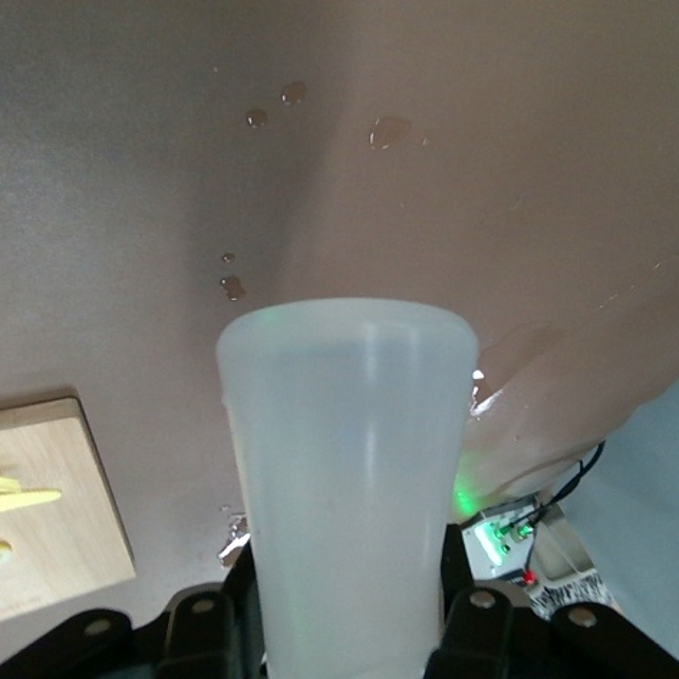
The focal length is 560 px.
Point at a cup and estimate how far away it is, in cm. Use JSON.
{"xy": [348, 391], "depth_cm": 12.3}
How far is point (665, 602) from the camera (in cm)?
169.7
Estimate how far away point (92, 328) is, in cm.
32.0
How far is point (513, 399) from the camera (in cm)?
67.8
